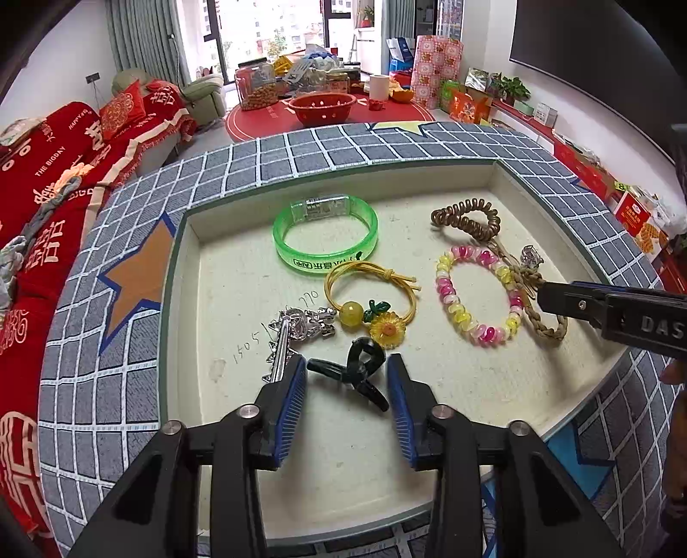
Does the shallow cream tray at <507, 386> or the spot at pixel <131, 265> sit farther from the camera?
spot at pixel <131, 265>

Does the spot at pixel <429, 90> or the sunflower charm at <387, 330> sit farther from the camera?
spot at pixel <429, 90>

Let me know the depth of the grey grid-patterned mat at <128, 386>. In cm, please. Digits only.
12.8

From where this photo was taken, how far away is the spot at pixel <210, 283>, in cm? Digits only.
17.2

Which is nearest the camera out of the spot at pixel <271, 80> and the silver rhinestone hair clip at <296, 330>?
silver rhinestone hair clip at <296, 330>

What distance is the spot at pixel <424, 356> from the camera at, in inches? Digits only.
5.4

